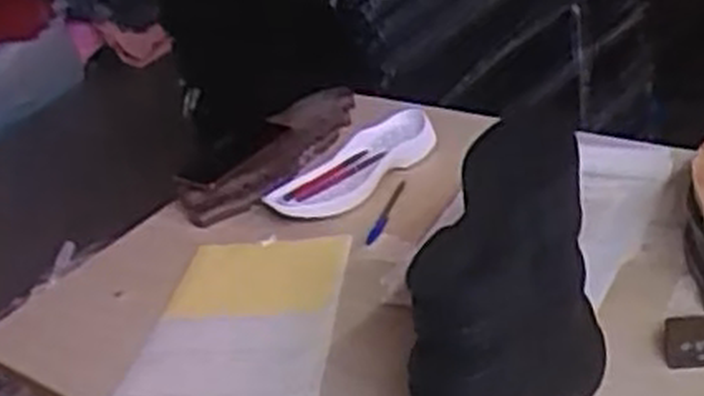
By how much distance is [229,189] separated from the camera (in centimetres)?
133.1

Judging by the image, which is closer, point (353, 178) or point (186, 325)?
point (186, 325)

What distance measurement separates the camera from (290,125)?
1407 mm

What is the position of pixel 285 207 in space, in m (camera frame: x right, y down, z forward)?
(-0.085, 0.013, 1.288)

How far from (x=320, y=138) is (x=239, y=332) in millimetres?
383

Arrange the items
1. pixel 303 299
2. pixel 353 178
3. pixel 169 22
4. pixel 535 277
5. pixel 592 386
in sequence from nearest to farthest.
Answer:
pixel 535 277, pixel 592 386, pixel 303 299, pixel 353 178, pixel 169 22

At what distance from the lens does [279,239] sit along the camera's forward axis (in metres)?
1.255

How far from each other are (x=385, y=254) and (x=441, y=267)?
44.3cm

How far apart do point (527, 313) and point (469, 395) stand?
0.102 m

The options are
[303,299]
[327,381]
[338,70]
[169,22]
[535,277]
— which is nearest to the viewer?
[535,277]

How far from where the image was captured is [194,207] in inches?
52.80

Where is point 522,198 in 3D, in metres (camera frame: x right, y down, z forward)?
(0.143, 0.000, 0.816)

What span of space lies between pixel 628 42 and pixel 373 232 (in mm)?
1331

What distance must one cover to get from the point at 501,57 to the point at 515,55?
59mm

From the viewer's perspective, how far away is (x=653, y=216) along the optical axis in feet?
3.684

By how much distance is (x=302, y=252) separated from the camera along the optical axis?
3.940ft

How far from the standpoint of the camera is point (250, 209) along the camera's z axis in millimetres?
1311

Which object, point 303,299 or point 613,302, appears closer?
point 613,302

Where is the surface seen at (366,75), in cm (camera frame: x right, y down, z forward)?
(2.8, -22.4, 181.1)

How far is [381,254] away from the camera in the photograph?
46.44 inches

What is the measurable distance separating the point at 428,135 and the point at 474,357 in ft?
2.284

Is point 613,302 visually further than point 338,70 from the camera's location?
No

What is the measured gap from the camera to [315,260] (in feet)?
3.827
